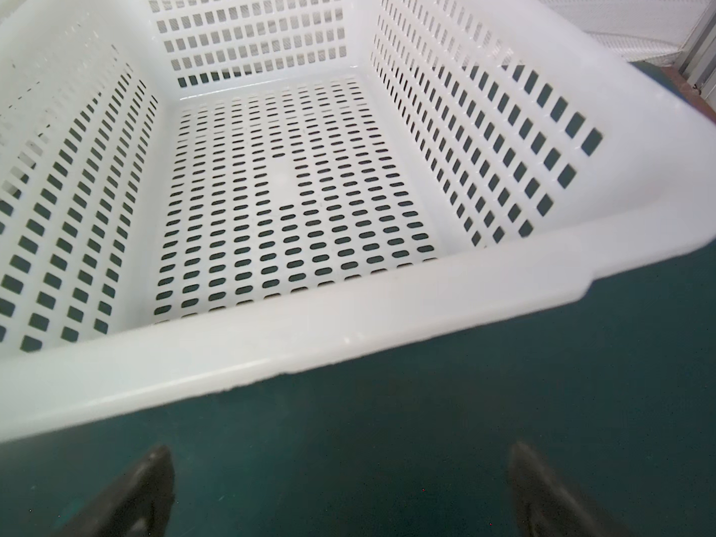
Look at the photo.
Operator: Work out whether point (173, 356) or point (313, 404) is the more distant one.
Robot: point (313, 404)
Operator: I'd like to know which is nearer the camera: point (240, 433) or point (235, 292).
Robot: point (240, 433)
Operator: Distance, point (313, 404) to point (235, 292) (centimetres)? Don't use digits.
Robot: eight centimetres
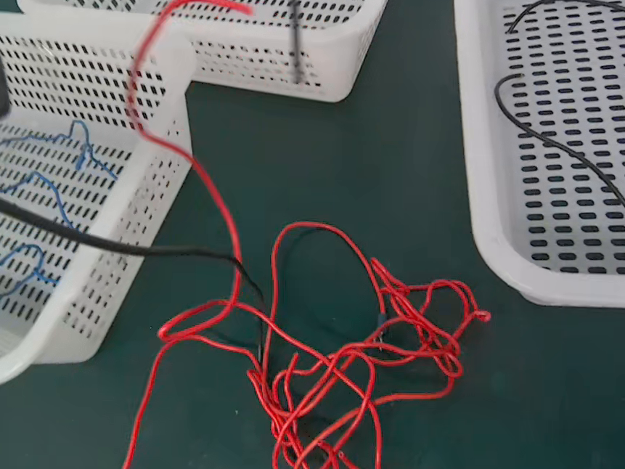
Operator: Work out whether point (378, 223) or point (608, 446) is the more distant one.
Robot: point (378, 223)
Operator: Distance, point (79, 208) to point (358, 217) (centimetres)? Don't use digits.
Robot: twenty-six centimetres
